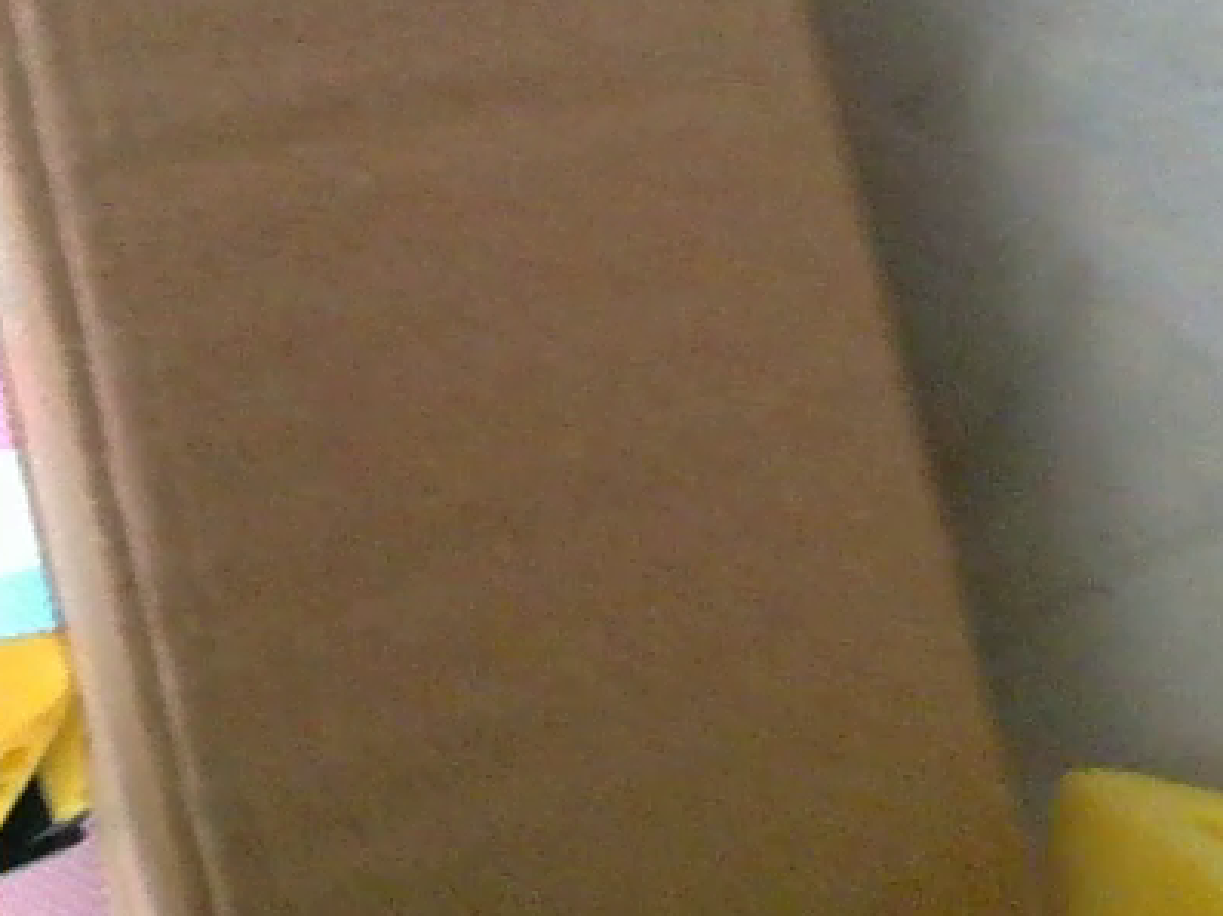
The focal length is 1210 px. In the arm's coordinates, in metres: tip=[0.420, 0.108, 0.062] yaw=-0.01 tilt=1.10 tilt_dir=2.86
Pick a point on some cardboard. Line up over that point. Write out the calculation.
Cardboard: at (545, 751)
Spot straight below the gripper: (957, 692)
Offset right in the picture: about 0.012 m (as if seen from straight overhead; perspective puts the point's pixel left of the landing spot)
Offset up in the picture: about 0.014 m (as if seen from straight overhead; perspective puts the point's pixel below the landing spot)
Picture right, in the arm's axes = (cos(yaw), sin(yaw)) = (cos(-0.01), sin(-0.01)) = (1.000, -0.010)
Picture up, in the arm's axes = (-sin(yaw), cos(yaw)) = (0.010, 1.000)
Move = offset right * picture right + offset up * picture up = 0.012 * (1.000, -0.010) + 0.014 * (0.010, 1.000) = (0.012, 0.014) m
Goal = tip + move = (0.420, 0.108) + (0.012, 0.014) = (0.432, 0.122) m
Distance to move = sqrt(0.012^2 + 0.014^2) = 0.018 m
Lined up before moving (within 0.02 m)? 0.018 < 0.02, so yes
